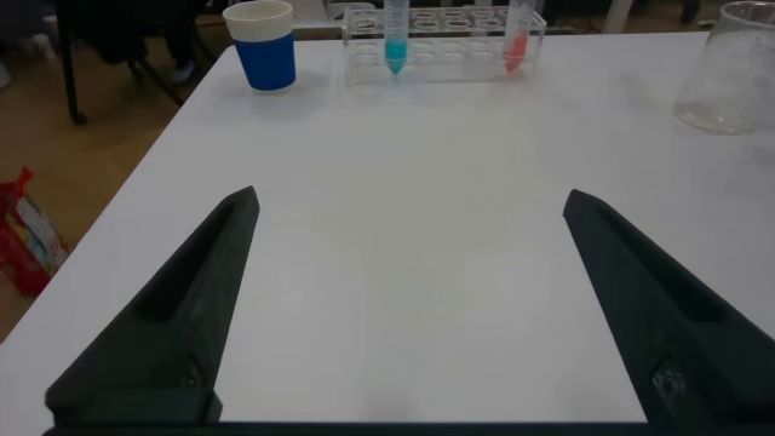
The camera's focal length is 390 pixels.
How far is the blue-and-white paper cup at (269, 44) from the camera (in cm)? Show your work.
Physical size ≈ 6.4 cm
Edges: (236, 46), (293, 44)
Size in pixels = √((293 - 236)² + (46 - 44)²) = 57 px
Distance = focal length × physical size / size in pixels = 390 × 6.4 / 57 = 43.8 cm
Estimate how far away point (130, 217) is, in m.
0.329
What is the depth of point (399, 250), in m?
0.296
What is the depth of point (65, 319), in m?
0.259
